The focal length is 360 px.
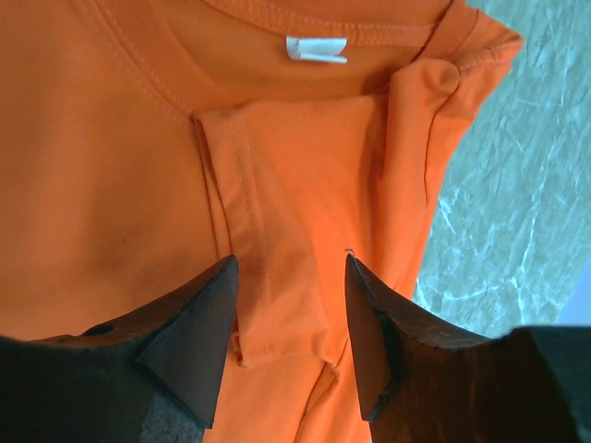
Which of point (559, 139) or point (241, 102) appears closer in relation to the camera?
point (241, 102)

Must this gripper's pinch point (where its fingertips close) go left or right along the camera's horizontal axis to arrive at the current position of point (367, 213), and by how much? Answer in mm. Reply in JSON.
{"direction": "right", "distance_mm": 44}

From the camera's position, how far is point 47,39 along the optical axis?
0.128 meters

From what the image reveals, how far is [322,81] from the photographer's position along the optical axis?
18.3 cm

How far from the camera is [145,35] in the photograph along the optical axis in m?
0.139

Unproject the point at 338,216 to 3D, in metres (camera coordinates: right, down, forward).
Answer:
(0.021, -0.002, 0.216)

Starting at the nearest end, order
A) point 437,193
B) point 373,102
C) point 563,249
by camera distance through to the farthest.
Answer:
point 373,102 → point 437,193 → point 563,249

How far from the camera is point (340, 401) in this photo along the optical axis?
0.873ft

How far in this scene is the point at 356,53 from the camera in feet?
0.608

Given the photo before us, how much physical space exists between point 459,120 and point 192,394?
0.200 metres

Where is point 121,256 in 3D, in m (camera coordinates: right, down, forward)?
(-0.083, 0.017, 0.165)

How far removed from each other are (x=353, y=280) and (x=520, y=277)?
330mm

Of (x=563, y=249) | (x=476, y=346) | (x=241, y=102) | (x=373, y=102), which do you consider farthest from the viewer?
(x=563, y=249)

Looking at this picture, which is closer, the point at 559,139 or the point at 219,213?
the point at 219,213

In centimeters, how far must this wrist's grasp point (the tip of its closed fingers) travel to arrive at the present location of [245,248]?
4.9

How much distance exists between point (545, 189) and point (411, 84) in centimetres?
23.7

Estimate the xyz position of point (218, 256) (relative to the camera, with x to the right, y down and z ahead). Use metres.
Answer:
(-0.044, 0.019, 0.189)

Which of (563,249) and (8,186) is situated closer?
(8,186)

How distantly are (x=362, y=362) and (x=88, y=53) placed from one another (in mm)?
145

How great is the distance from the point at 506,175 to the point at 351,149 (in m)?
0.174

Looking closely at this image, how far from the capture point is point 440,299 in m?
0.312

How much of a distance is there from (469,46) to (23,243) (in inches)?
9.73

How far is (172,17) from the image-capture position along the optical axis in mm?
143

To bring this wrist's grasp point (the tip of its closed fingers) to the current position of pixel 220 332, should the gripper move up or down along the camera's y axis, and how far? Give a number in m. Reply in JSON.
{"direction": "down", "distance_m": 0.019}

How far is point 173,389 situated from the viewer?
77mm

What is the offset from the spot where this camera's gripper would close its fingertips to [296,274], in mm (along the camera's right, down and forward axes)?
(2, 12, 52)

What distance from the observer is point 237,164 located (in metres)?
0.169
